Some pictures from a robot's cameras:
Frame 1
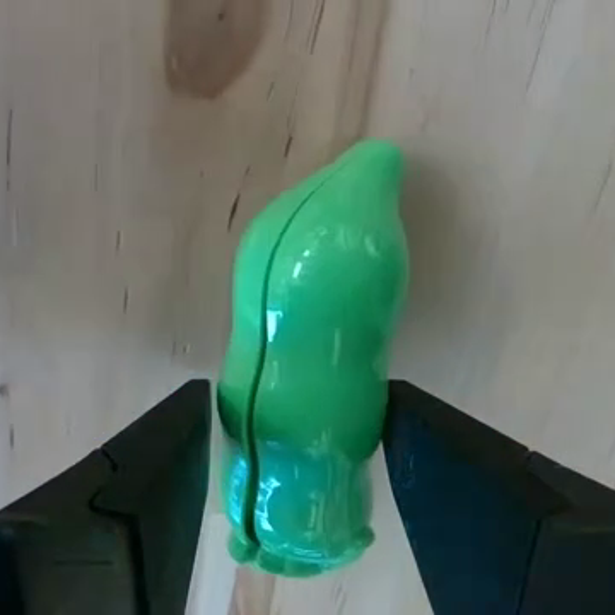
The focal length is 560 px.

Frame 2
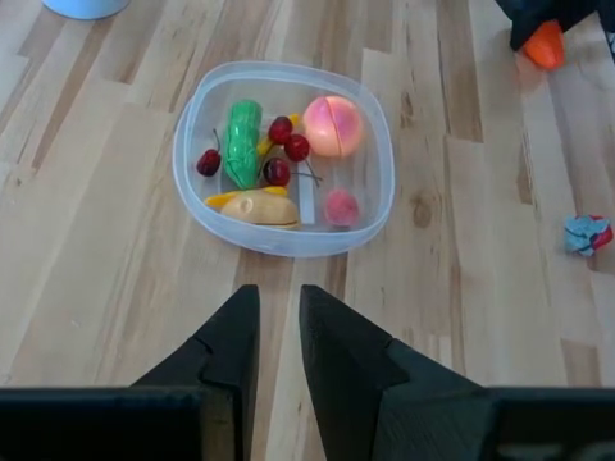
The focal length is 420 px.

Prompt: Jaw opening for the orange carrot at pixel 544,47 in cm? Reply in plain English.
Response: Best guess: 4.6 cm.

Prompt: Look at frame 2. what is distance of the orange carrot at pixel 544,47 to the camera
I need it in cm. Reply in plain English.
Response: 47.7 cm or so.

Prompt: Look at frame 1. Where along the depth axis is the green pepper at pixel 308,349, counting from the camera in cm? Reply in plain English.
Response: It's roughly 8.4 cm from the lens.

